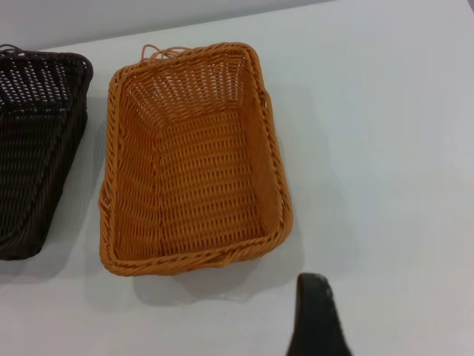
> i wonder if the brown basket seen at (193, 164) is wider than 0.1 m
yep
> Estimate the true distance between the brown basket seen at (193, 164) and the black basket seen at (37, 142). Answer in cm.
approximately 23.4 cm
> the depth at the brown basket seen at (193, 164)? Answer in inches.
approximately 22.4 in
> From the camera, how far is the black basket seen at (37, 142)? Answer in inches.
approximately 24.9 in
